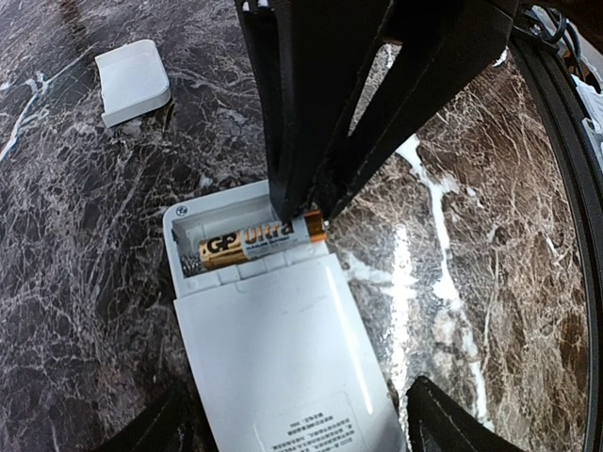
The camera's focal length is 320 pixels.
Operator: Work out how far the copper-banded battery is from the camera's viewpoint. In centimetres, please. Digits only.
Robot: 10.2
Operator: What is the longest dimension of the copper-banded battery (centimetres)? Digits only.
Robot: 4.1
